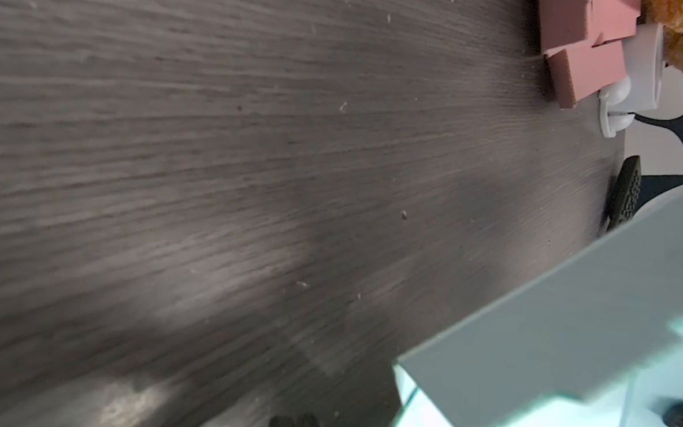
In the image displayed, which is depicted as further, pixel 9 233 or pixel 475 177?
pixel 475 177

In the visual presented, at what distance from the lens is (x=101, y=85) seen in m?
0.074

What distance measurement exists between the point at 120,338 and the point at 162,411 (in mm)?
21

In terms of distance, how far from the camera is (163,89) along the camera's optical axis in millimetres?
84

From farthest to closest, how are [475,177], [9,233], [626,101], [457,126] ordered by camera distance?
[626,101] → [475,177] → [457,126] → [9,233]

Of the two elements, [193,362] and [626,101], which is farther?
[626,101]

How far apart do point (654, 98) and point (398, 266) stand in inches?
17.51

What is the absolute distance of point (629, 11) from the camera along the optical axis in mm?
434

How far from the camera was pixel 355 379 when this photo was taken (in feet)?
0.480

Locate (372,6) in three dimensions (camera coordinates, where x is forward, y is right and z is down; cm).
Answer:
(14.2, 1.0, -6.9)

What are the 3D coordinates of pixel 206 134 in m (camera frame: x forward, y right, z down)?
(0.093, -0.034, -0.018)

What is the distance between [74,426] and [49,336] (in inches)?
0.75

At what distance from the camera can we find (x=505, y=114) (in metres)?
0.246

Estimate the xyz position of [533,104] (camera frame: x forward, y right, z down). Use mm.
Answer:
(285, 128, -69)

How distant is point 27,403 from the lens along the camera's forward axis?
2.59 inches

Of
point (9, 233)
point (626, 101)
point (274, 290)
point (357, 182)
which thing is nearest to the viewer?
point (9, 233)

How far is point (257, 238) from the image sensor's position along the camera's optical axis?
0.350ft

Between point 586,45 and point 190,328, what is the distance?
0.434 m

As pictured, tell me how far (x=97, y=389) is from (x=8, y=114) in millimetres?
54

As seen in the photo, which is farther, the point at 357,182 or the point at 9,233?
the point at 357,182

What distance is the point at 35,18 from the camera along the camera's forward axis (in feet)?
0.211

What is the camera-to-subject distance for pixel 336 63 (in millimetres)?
128

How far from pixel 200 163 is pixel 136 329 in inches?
1.54
